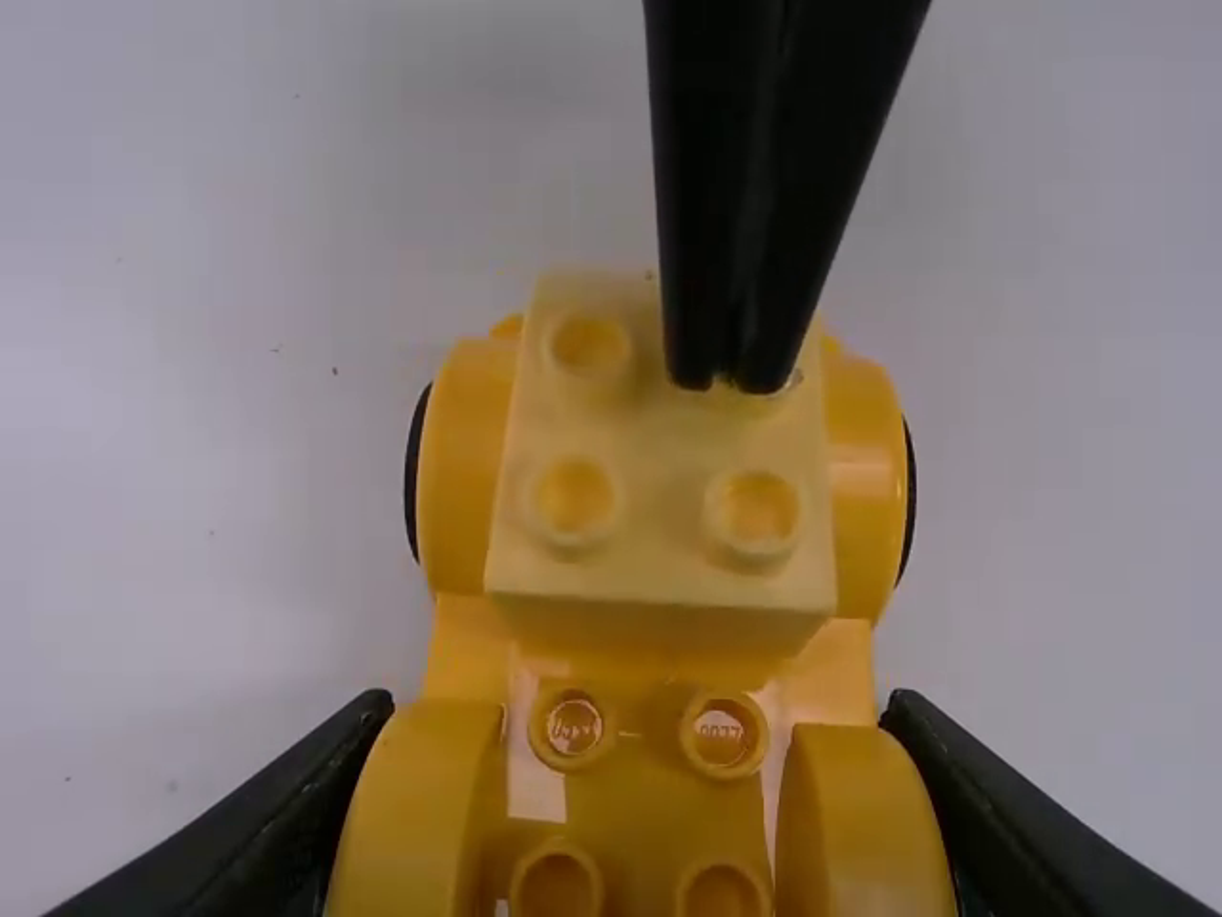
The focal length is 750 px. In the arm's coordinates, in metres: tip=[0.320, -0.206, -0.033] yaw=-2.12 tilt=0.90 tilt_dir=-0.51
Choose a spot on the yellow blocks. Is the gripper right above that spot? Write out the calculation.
Yellow blocks: at (640, 824)
Spot straight below the gripper: (631, 736)
Gap right in the picture ≈ 0.002 m
Gap up in the picture ≈ -0.011 m
Picture right, in the arm's axes = (cos(yaw), sin(yaw)) = (cos(-2.12), sin(-2.12)) = (-0.522, -0.853)
Picture up, in the arm's axes = (-sin(yaw), cos(yaw)) = (0.853, -0.522)
Move = gap right × picture right + gap up × picture up = 0.002 × (-0.522, -0.853) + (-0.011) × (0.853, -0.522) = (-0.010, 0.004) m
Target = tip + move = (0.320, -0.206) + (-0.010, 0.004) = (0.310, -0.202) m
Length of the move = √((-0.010)² + 0.004²) = 0.011 m
Lined up (within 0.02 m)? 0.011 < 0.02, so yes
